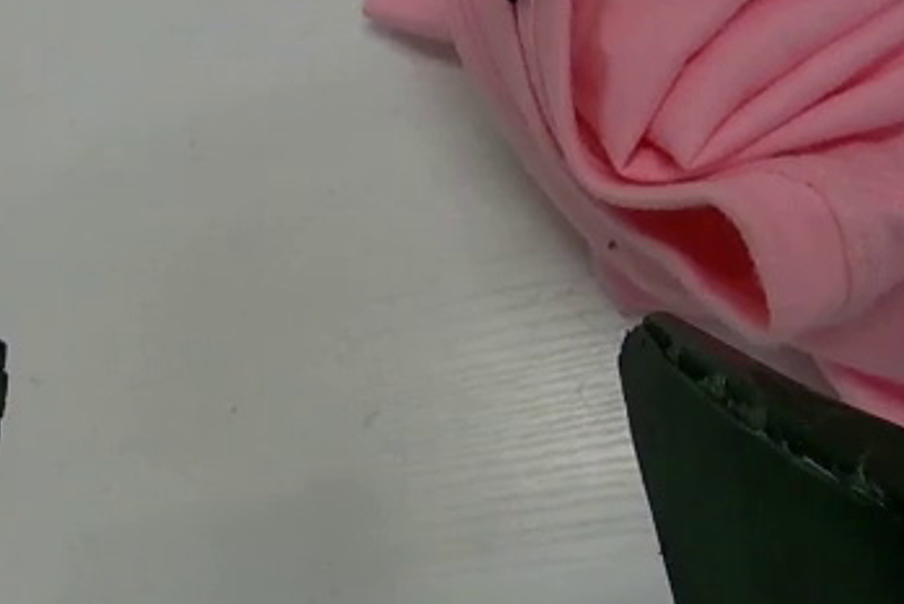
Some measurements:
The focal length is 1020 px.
(1) Would the gripper have to move left or right to meet the pink t-shirt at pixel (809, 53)? Tell me briefly.
Solution: right
